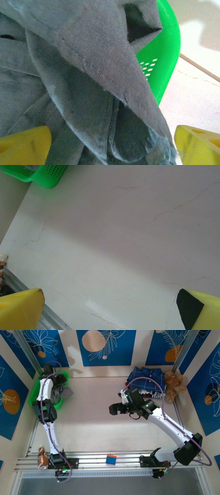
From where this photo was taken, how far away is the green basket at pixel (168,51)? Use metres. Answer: About 0.155 meters from the camera.
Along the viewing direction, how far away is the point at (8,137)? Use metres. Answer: Roughly 0.075 meters from the viewpoint.
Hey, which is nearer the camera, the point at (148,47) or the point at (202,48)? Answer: The point at (148,47) is nearer.
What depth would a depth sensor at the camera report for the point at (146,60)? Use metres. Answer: Somewhere near 0.167 meters.
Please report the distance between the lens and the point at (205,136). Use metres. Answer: The point at (205,136) sits about 0.073 meters away.
